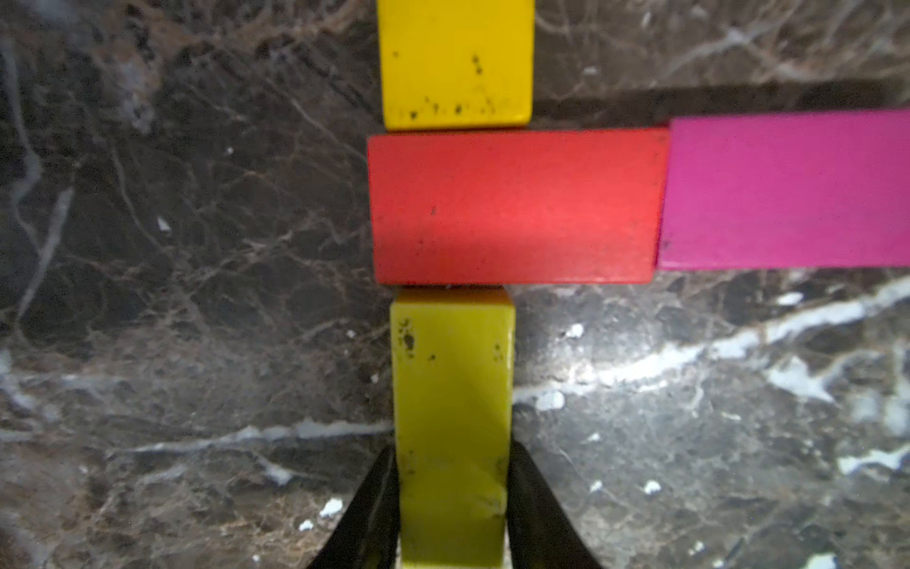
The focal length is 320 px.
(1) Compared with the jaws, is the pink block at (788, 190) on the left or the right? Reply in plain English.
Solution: From the hand's current position, the pink block at (788, 190) is to the right.
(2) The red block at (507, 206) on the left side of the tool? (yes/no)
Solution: no
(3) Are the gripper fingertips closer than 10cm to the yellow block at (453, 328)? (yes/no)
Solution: yes
